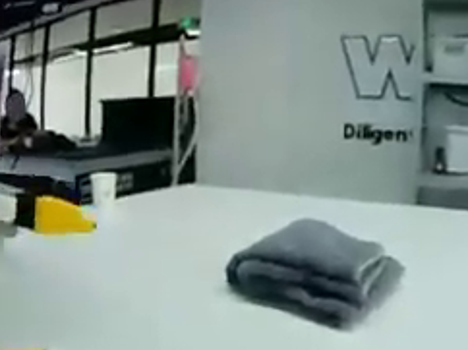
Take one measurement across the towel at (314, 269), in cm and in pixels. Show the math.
True span: about 20.1 cm
Edges: (246, 247), (390, 295)
Span in the image = sqrt((390 - 246)^2 + (295 - 247)^2) = 152 px
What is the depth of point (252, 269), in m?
0.496
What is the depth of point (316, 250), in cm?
51.4
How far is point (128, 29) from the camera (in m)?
4.274
